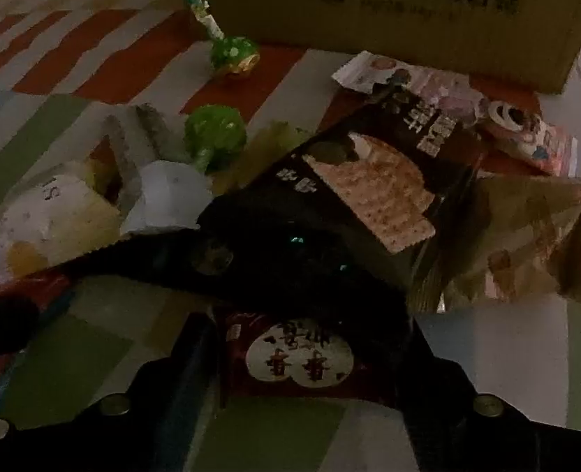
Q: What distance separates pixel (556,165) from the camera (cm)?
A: about 17.1 cm
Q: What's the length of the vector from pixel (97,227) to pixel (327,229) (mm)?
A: about 69 mm
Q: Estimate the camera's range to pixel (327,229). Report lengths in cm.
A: about 11.3 cm
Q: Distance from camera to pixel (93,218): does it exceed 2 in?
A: yes
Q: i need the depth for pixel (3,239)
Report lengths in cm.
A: about 11.4 cm
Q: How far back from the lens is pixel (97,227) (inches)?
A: about 4.8 in
